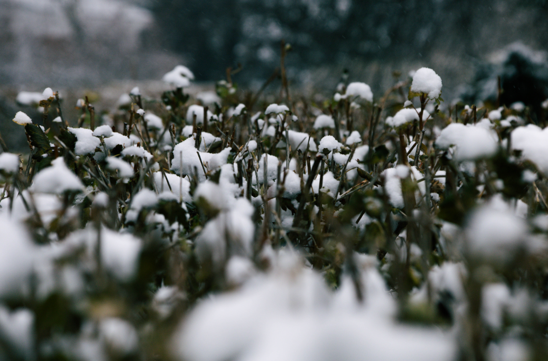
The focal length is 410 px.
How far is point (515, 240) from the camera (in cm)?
29.1
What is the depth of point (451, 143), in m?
0.50
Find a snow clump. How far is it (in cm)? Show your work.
Location: (468, 141)
Edge pixels: (437, 136), (498, 145)
Apparent size = √((498 − 437)² + (145 − 136)²) = 62 px
True size ≈ 6.0 cm
Depth = focal length × true size ÷ apparent size = 410 × 6.0 ÷ 62 = 39.7 cm
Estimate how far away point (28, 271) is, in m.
0.33
